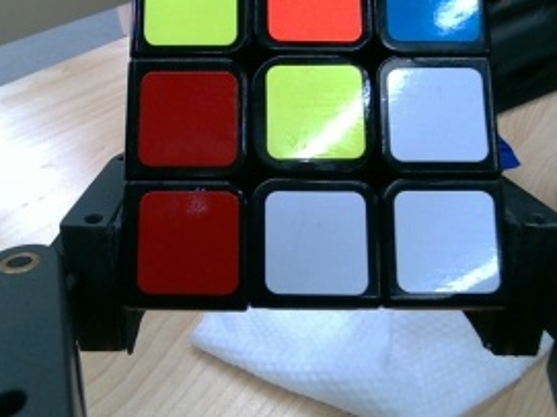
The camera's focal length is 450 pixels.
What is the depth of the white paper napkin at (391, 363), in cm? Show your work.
Real size ~ 12.6 cm
Opposite edges: (235, 363), (531, 363)
Size in pixels = 531 - 235 = 296 px
Distance = focal length * real size / size in pixels = 450 * 12.6 / 296 = 19.2 cm
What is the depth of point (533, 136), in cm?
31.6
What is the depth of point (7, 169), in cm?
33.1
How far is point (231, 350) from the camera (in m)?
0.203
